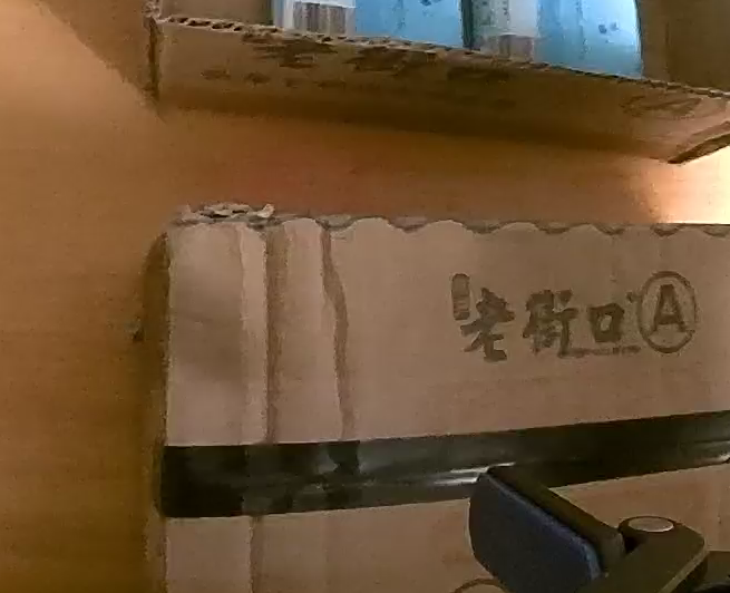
1. What's the range from the camera to the surface at [60, 155]? In mm, please. A rough figure will do.
272
2. What's the range from the camera to the surface at [567, 527]? In mm, please. A rough figure will do.
111
3. What's the range from the camera to the surface at [295, 518]? In mm, please. A rough figure will do.
202
4. What's the range from the camera to the surface at [639, 270]? In mm, please. A rough figure will do.
234
